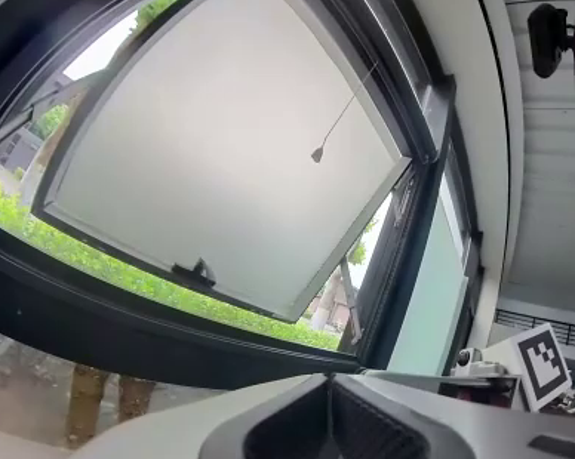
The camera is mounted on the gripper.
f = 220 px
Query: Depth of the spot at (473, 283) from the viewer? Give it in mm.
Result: 1730mm, roughly.
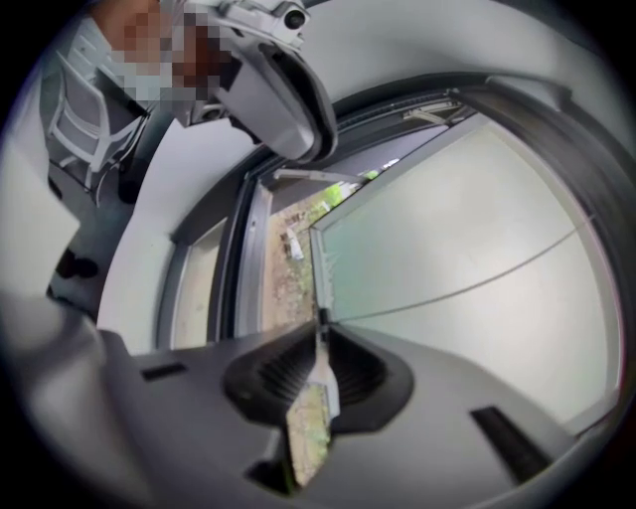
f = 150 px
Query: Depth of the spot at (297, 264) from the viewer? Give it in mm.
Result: 1938mm, roughly.
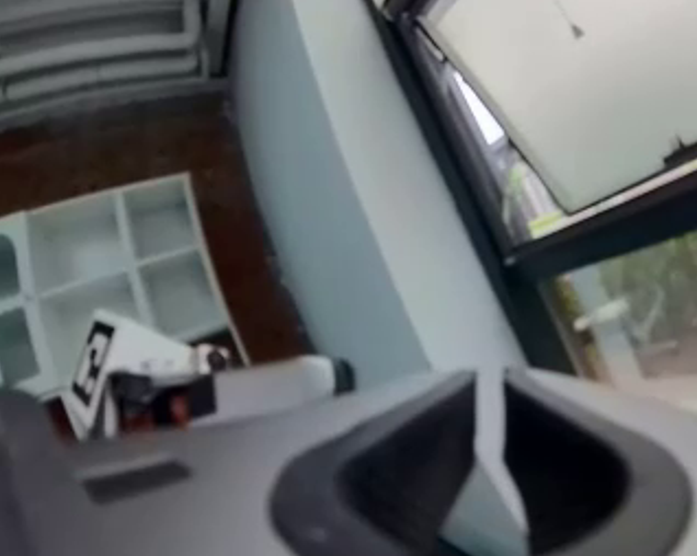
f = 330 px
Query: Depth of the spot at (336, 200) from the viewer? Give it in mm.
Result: 821mm, roughly.
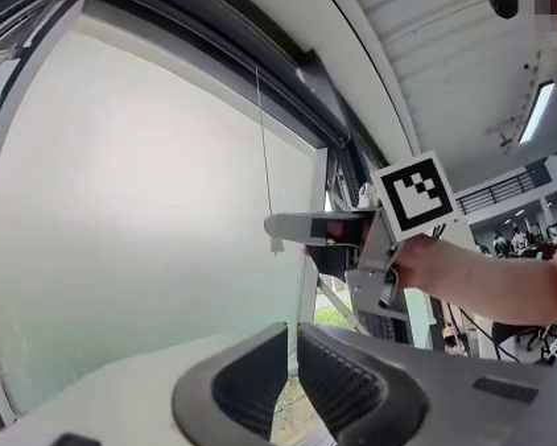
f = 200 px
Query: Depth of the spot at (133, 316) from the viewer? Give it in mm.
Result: 303mm, roughly.
